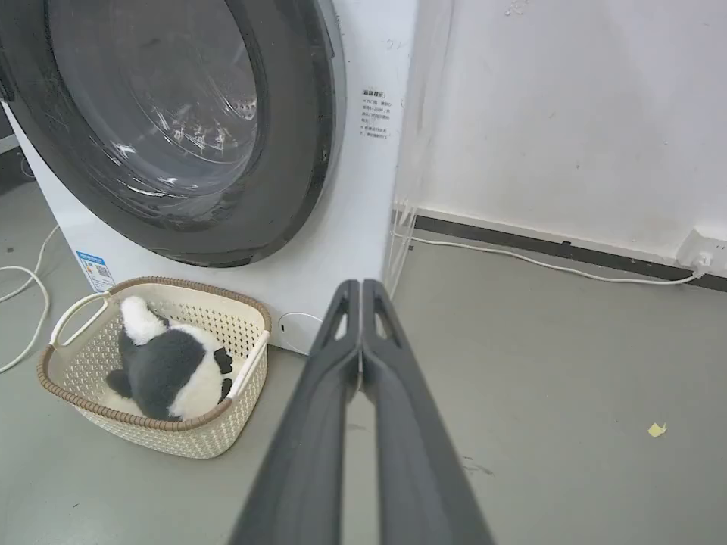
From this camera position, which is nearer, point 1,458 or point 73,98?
point 73,98

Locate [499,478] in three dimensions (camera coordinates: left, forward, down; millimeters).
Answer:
(-209, 576, 317)

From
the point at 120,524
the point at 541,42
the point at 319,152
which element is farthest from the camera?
the point at 541,42

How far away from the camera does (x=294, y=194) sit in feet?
1.353

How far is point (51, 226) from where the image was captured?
3.263ft

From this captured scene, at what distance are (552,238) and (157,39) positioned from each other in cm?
93.7

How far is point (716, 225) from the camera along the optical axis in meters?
0.855

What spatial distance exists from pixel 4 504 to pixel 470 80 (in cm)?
110.5

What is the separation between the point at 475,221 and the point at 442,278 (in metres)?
0.199

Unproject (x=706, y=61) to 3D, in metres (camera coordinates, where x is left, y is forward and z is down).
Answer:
(-0.649, 0.683, -0.398)

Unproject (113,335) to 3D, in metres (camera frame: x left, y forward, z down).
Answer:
(0.429, 0.617, 0.108)

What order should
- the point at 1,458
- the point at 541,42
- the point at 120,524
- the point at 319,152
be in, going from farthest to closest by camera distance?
the point at 541,42 → the point at 1,458 → the point at 120,524 → the point at 319,152

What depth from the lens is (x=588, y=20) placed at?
697 mm

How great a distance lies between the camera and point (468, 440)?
24.33 inches

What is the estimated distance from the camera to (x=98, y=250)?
66.3 cm

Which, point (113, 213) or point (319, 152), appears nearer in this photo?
point (319, 152)

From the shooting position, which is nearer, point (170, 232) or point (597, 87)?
point (170, 232)

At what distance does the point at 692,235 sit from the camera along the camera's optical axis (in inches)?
34.36

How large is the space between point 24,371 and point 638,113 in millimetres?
1303

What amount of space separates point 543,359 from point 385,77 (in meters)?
0.635

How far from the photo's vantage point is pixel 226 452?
0.568 metres

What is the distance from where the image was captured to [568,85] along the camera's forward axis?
77.1 centimetres

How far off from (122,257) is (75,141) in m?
0.226
